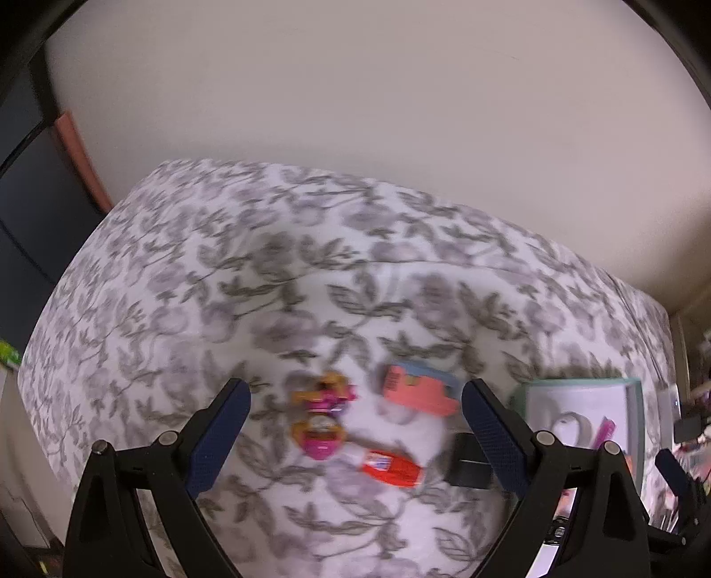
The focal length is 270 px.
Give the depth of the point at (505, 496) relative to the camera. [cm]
Around 19.3 centimetres.
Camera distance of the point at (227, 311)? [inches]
Around 11.8 inches.
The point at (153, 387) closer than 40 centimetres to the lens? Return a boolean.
True
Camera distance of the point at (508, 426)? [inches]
Around 2.9 inches.
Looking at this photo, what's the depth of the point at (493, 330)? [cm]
Around 28.3 centimetres.
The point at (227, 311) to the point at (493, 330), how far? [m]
Around 0.311 metres.
